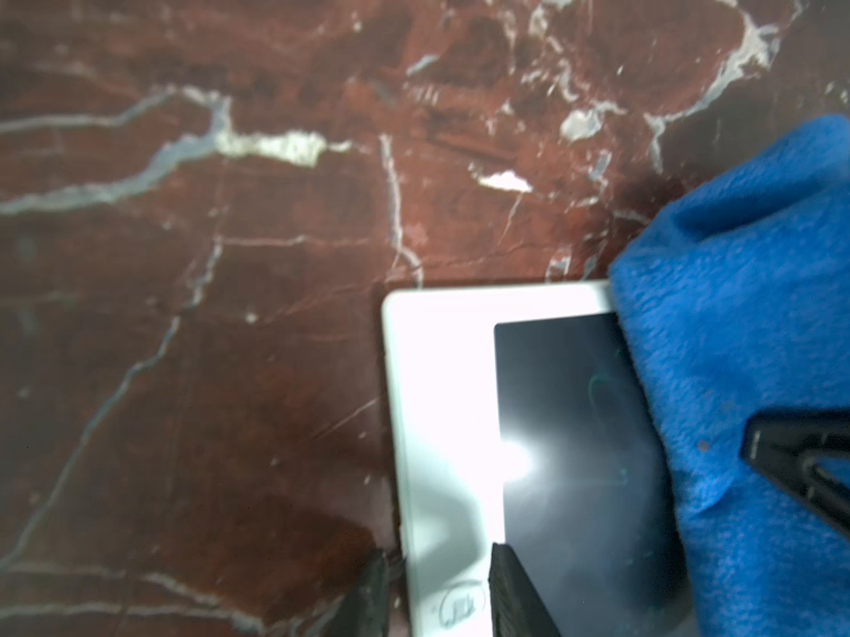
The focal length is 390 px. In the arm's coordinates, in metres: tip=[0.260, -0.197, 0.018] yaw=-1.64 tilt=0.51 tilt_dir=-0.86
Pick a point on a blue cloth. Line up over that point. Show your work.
Blue cloth: pixel (786, 288)
Spot straight below the gripper: (432, 549)
Error right in the image ≈ 0.082 m
Error up in the image ≈ 0.063 m
Image right, in the arm's axes = (cos(yaw), sin(yaw)) = (cos(-1.64), sin(-1.64)) = (-0.069, -0.998)
Image up, in the arm's axes = (-sin(yaw), cos(yaw)) = (0.998, -0.069)
Move = error right × image right + error up × image up = 0.082 × (-0.069, -0.998) + 0.063 × (0.998, -0.069) = (0.057, -0.086) m
Goal = tip + move = (0.260, -0.197) + (0.057, -0.086) = (0.317, -0.283) m
Distance to move = √(0.057² + (-0.086)²) = 0.103 m
Lined up before moving (within 0.02 m)? 0.103 ≥ 0.02, so no
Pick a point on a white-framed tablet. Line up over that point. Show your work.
White-framed tablet: pixel (529, 460)
Spot straight below the gripper: (432, 549)
Error right in the image ≈ 0.029 m
Error up in the image ≈ 0.019 m
Image right, in the arm's axes = (cos(yaw), sin(yaw)) = (cos(-1.64), sin(-1.64)) = (-0.069, -0.998)
Image up, in the arm's axes = (-sin(yaw), cos(yaw)) = (0.998, -0.069)
Move = error right × image right + error up × image up = 0.029 × (-0.069, -0.998) + 0.019 × (0.998, -0.069) = (0.017, -0.030) m
Goal = tip + move = (0.260, -0.197) + (0.017, -0.030) = (0.277, -0.227) m
Distance to move = √(0.017² + (-0.030)²) = 0.034 m
Lined up before moving (within 0.02 m)? 0.034 ≥ 0.02, so no
